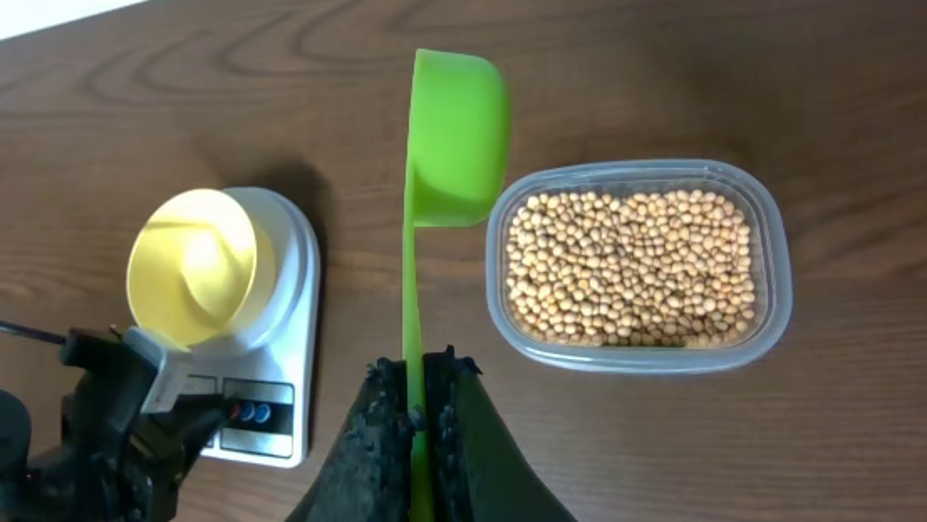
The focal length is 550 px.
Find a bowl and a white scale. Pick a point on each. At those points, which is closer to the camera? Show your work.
Bowl: at (622, 178), depth ≈ 32.9 cm
White scale: at (250, 365), depth ≈ 43.3 cm
Compare the depths: 32.9 < 43.3
Answer: bowl
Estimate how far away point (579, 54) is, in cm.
43.2
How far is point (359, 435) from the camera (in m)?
0.07
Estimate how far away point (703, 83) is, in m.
0.39
